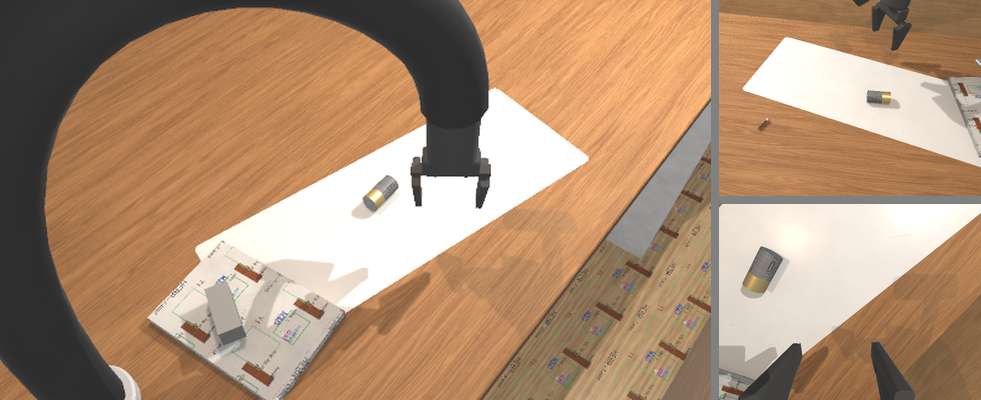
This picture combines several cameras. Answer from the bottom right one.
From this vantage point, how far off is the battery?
16.5 centimeters.
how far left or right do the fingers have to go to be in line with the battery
Left by 8.6 centimeters.
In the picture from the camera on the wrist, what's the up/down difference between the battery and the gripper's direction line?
Up by 6.6 centimeters.
